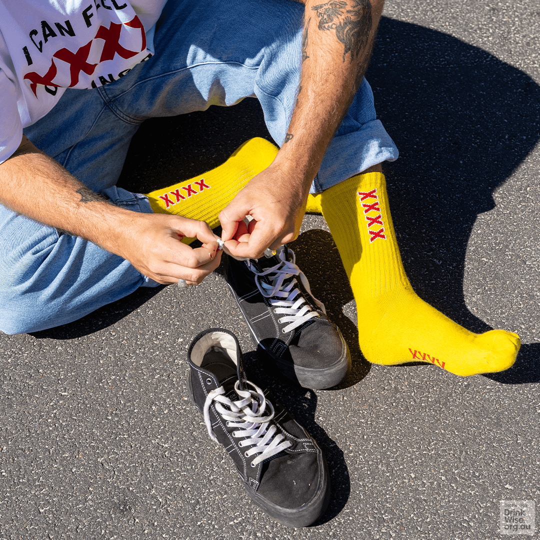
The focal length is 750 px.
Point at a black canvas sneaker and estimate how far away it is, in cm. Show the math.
Pixel: (257, 433)
Endpoints: (194, 339), (314, 521)
Size in the image = √((314 - 194)² + (521 - 339)²) = 218 px
Physical size ≈ 29.6 cm
Depth = focal length × physical size / size in the image = 750 × 29.6 / 218 = 101.8 cm
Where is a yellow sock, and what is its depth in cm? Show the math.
Pixel: (394, 292)
Endpoints: (324, 191), (464, 375)
Size in the image = √((464 - 324)² + (375 - 191)²) = 231 px
Physical size ≈ 33.4 cm
Depth = focal length × physical size / size in the image = 750 × 33.4 / 231 = 108.4 cm
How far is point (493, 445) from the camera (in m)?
1.050
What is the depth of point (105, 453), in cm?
107.7
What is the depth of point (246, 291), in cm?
114.3
